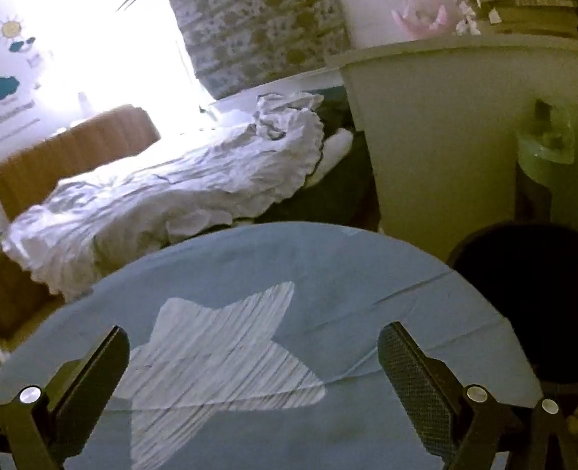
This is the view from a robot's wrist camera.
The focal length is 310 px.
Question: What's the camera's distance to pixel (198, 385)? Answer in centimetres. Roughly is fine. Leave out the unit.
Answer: 21

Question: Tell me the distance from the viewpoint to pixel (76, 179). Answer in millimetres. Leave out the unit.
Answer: 1898

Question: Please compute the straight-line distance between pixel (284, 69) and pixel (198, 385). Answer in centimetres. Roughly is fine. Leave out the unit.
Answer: 198

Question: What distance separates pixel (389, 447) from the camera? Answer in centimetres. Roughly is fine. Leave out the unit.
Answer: 14

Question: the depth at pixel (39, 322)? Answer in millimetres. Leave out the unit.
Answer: 1389

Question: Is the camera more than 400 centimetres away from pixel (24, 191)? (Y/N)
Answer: N

